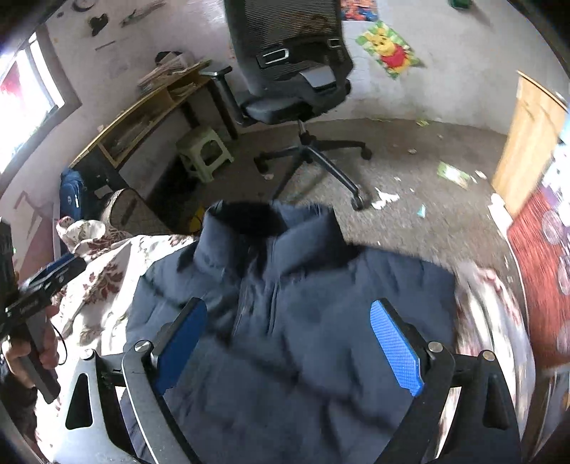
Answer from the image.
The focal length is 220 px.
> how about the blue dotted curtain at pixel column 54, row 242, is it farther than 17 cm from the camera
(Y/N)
Blue dotted curtain not visible.
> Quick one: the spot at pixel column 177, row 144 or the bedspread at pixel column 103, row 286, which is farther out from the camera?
The spot at pixel column 177, row 144.
